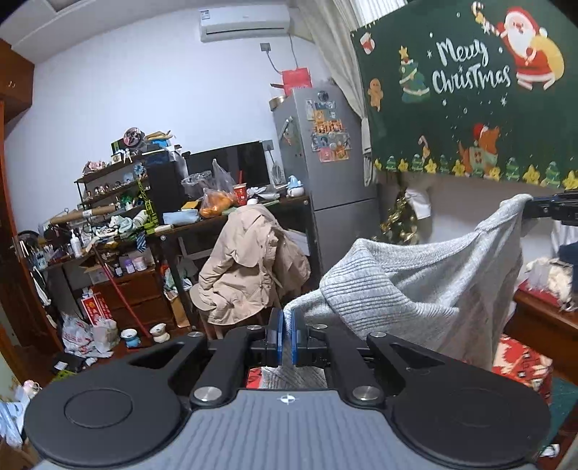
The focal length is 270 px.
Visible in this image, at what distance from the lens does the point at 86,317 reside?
1.769 metres

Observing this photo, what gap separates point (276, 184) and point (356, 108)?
78.1 centimetres

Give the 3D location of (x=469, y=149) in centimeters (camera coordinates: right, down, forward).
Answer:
(78.4, -43.9, 90.1)

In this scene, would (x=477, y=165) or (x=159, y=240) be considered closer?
(x=477, y=165)

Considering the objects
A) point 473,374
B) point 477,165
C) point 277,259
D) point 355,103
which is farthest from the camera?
point 355,103

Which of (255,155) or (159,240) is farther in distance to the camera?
(255,155)

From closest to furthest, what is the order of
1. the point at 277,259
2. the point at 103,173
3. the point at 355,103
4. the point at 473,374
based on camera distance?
1. the point at 473,374
2. the point at 277,259
3. the point at 355,103
4. the point at 103,173

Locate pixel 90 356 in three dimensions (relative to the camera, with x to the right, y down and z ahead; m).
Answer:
(-1.541, 0.816, 1.537)

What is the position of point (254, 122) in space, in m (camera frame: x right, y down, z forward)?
(-0.277, -1.064, 2.015)

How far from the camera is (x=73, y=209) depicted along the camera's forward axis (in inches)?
67.48

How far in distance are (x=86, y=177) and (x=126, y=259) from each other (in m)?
0.788

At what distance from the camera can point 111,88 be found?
1568 millimetres

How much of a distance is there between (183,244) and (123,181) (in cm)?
73.9

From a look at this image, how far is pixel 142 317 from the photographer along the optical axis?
171.9 centimetres

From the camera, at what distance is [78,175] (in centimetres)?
166.5

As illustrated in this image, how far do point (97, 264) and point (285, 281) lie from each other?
140.5 cm

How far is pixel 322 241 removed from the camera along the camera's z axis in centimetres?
181.0

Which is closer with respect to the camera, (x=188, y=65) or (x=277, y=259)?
(x=277, y=259)

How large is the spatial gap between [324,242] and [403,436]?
179.0 cm

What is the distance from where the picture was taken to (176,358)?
0.073 metres

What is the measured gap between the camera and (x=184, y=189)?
65.19 inches

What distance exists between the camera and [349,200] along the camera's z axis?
178.4cm

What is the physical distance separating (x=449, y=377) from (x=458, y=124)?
4.095ft
